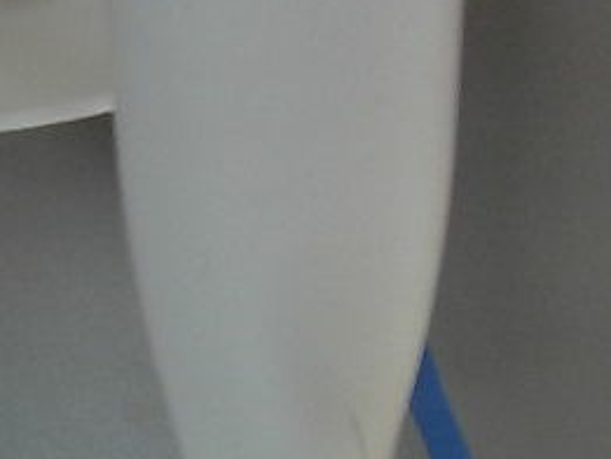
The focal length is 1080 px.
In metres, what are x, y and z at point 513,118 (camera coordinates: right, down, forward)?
(0.039, -0.021, 0.216)

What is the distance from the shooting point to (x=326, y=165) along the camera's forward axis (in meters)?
0.111

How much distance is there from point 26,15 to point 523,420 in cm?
14.2

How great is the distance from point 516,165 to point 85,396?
14.6 centimetres

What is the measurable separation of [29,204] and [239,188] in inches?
7.05

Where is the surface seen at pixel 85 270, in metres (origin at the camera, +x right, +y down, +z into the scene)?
(-0.058, 0.011, 0.280)

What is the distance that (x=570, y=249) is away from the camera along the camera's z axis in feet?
0.734

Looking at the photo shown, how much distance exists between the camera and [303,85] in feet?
0.360

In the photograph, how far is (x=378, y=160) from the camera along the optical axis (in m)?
0.113

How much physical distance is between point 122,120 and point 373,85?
2.8 centimetres

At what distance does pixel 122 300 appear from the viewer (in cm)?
28.0

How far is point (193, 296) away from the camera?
113mm

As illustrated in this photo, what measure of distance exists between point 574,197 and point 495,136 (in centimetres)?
1.9

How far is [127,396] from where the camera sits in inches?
11.67

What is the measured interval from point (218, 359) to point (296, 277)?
12 millimetres

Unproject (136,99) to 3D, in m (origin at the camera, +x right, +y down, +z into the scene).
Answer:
(-0.018, -0.014, 0.116)

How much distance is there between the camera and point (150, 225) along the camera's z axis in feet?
0.380

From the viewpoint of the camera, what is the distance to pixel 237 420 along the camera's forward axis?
0.112 m
